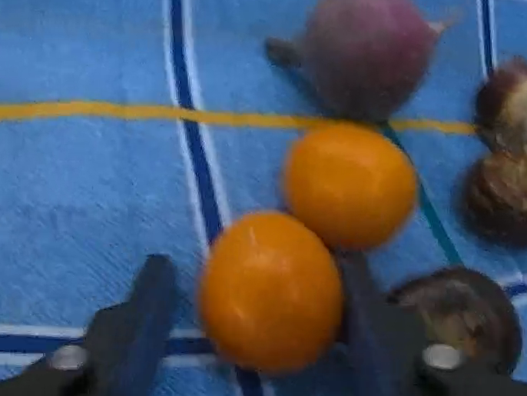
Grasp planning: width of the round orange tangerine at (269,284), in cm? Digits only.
3.2
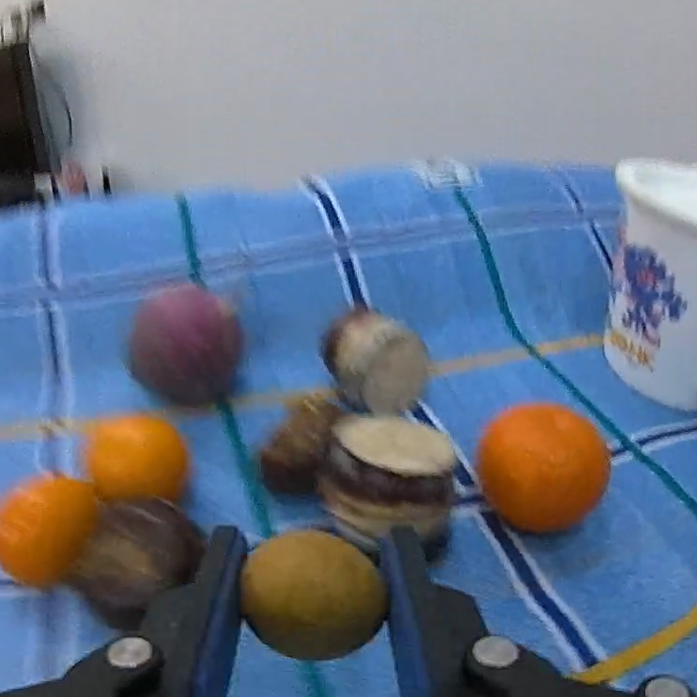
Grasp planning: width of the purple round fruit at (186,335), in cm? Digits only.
4.6
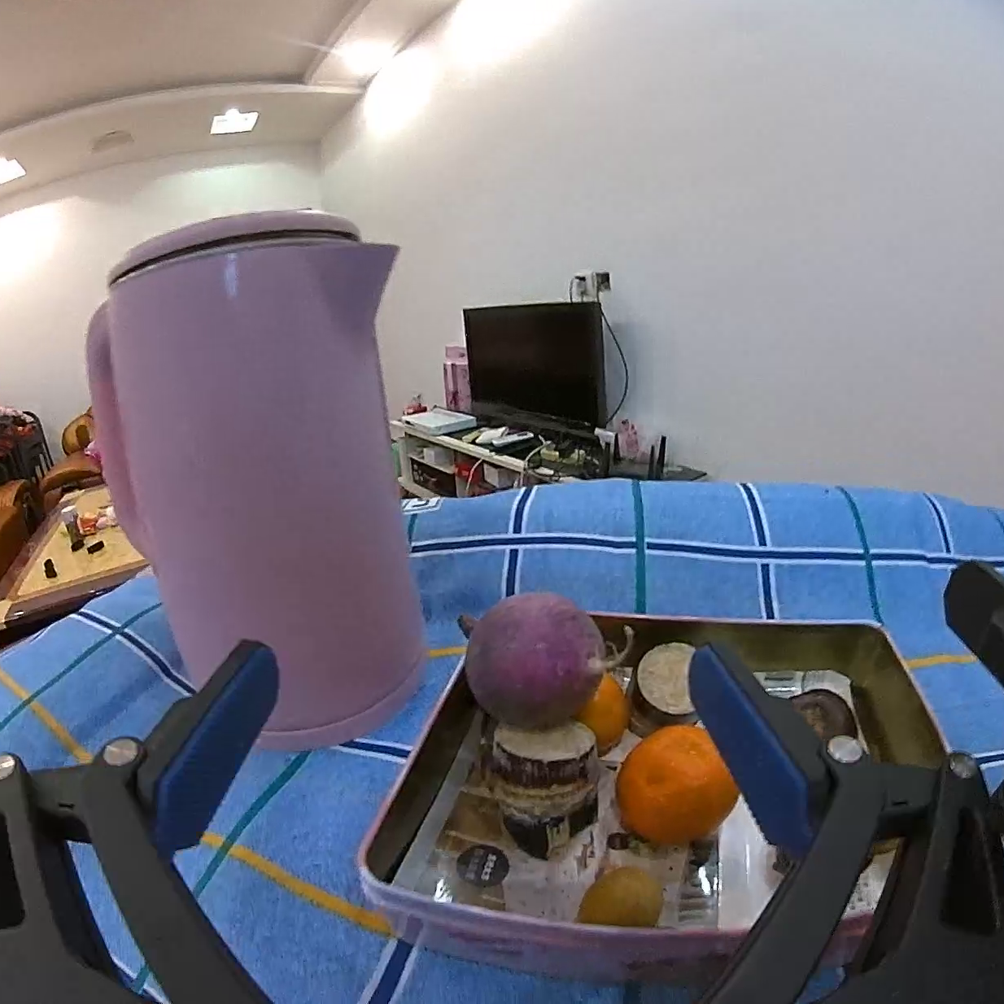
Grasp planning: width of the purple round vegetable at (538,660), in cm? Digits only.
4.8
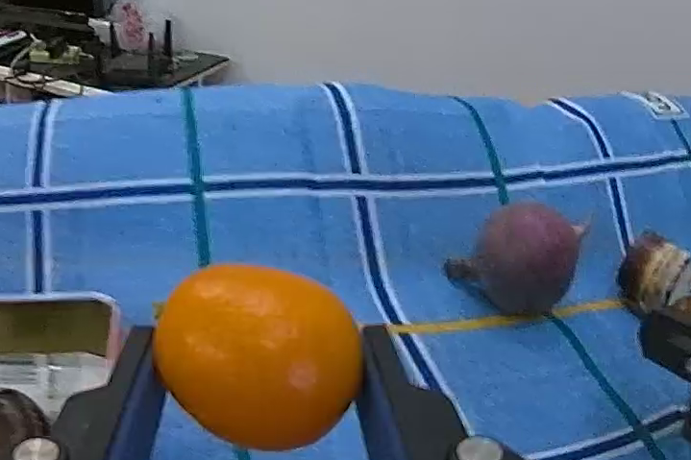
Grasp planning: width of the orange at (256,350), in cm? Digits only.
3.7
